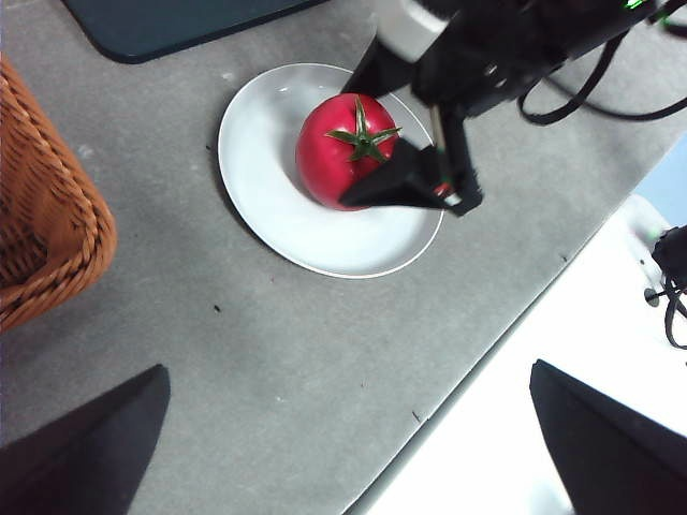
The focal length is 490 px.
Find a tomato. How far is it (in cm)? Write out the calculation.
Pixel: (349, 134)
Edges: (314, 196), (371, 98)
Size in pixels = sqrt((371 - 314)**2 + (196 - 98)**2) = 113 px
Real size ~ 8.1 cm
Depth = focal length * real size / size in pixels = 490 * 8.1 / 113 = 35.1 cm
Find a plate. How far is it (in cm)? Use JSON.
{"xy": [366, 244], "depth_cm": 38.3}
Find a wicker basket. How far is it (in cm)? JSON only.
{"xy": [58, 233], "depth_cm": 27.3}
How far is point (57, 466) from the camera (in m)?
0.082
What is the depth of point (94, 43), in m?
0.356
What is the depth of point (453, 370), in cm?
37.8
